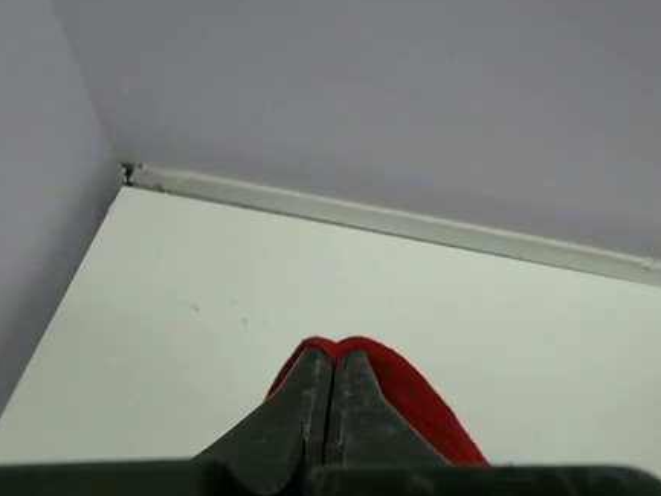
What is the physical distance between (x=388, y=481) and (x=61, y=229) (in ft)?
2.185

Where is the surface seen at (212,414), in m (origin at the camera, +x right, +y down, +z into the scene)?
(-0.105, 0.150, 0.533)

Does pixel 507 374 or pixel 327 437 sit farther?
pixel 507 374

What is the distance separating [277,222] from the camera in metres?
0.664

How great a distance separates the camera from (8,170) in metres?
0.541

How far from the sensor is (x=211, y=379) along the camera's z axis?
0.553m

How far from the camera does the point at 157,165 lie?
71.8 centimetres

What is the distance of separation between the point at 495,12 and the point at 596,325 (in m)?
0.323

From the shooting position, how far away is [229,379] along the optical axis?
553 mm

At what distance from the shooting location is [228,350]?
1.872 ft

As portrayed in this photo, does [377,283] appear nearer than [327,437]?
No

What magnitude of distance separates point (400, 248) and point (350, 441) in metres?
0.568

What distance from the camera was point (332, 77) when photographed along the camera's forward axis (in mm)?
554

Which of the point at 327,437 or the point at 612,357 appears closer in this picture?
the point at 327,437

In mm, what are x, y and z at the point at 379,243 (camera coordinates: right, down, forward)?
(53, -4, 649)

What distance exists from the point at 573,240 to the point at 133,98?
0.494 m

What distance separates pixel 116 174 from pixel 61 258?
13.7 centimetres

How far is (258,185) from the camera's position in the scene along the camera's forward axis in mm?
701

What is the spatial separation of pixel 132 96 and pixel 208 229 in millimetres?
155

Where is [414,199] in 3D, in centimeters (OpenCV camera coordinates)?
(9.3, -5.3, 65.9)

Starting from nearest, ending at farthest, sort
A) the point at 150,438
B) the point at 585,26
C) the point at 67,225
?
the point at 585,26 < the point at 150,438 < the point at 67,225

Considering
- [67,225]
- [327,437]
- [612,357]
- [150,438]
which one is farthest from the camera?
[67,225]

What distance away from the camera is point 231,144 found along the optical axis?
659 millimetres
